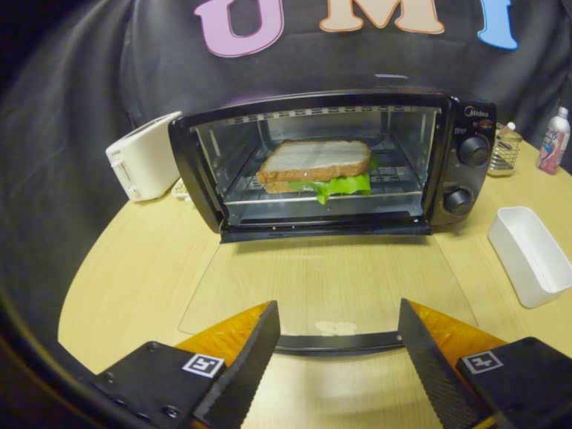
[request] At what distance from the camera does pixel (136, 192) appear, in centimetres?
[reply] 44.7 cm.
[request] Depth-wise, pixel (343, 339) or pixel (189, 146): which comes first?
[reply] Pixel (343, 339).
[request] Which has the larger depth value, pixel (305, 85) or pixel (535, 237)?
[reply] Pixel (305, 85).
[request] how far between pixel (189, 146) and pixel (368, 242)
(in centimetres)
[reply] 23.7 cm.
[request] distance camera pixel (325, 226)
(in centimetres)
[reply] 27.7 cm.
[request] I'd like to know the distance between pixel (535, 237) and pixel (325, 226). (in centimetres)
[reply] 28.2 cm.
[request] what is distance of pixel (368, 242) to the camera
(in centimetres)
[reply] 27.9 cm.
